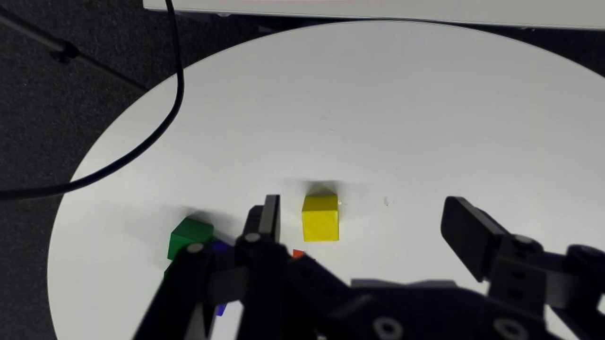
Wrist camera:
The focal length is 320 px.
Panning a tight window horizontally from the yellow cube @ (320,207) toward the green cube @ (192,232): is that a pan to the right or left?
left
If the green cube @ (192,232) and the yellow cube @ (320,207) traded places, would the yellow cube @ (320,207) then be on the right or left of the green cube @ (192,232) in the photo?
left
